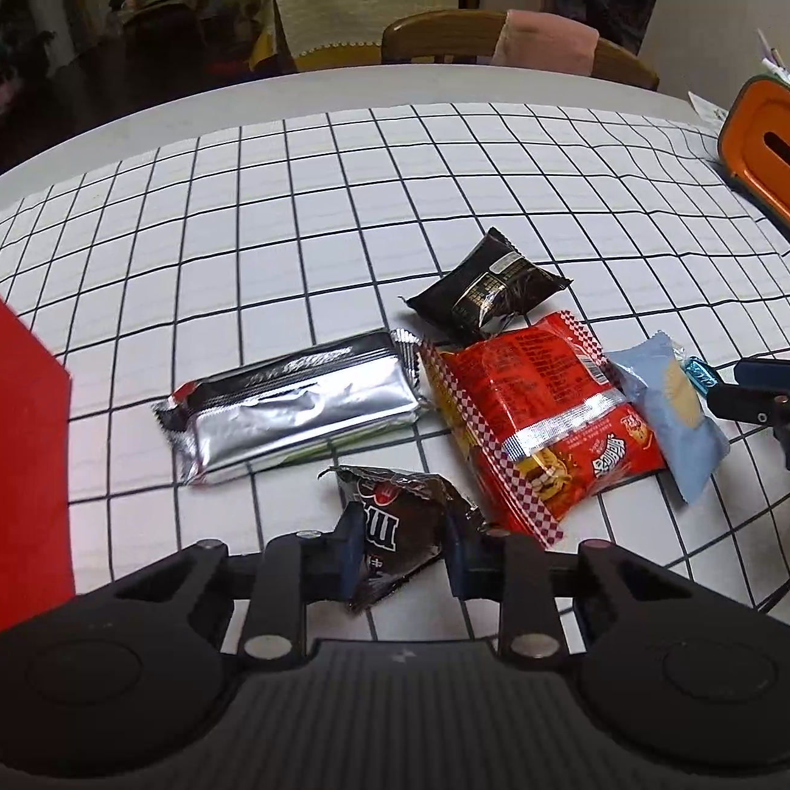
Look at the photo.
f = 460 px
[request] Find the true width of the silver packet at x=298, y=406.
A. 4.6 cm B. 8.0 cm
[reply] A
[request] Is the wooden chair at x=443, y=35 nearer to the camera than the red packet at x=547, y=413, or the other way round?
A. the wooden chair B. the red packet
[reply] B
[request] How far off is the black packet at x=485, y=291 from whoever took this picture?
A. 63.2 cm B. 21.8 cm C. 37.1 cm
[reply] B
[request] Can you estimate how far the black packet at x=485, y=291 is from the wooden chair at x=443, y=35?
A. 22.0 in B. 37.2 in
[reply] A
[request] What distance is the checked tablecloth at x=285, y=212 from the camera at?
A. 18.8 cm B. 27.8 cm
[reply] B
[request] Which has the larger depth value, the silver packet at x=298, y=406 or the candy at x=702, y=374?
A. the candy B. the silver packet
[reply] A
